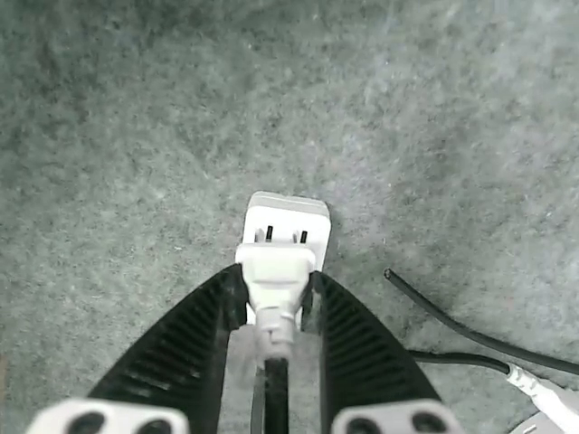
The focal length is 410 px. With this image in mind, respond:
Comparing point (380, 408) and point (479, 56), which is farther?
point (479, 56)

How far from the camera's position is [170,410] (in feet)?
0.24

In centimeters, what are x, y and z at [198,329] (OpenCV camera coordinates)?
(-2.4, 2.7, 9.8)

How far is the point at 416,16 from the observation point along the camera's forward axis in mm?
121

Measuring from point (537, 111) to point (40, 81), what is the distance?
0.16 m

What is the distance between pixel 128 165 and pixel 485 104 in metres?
0.12

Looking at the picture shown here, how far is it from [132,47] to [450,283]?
5.63 inches

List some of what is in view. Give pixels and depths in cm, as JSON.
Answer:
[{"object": "white socket block", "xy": [287, 213], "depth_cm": 13.5}, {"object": "white two-prong plug", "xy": [276, 270], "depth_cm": 12.7}]

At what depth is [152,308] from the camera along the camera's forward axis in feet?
0.59

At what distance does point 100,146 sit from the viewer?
0.15m

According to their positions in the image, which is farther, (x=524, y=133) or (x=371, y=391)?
(x=524, y=133)

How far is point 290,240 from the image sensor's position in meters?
0.14

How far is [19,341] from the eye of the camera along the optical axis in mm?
192

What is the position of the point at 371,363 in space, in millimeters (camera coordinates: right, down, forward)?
(16, 32, 90)

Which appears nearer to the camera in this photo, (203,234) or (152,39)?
(152,39)

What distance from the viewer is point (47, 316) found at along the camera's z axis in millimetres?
184

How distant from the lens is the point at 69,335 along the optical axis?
18.9 cm

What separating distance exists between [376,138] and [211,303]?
0.250 ft
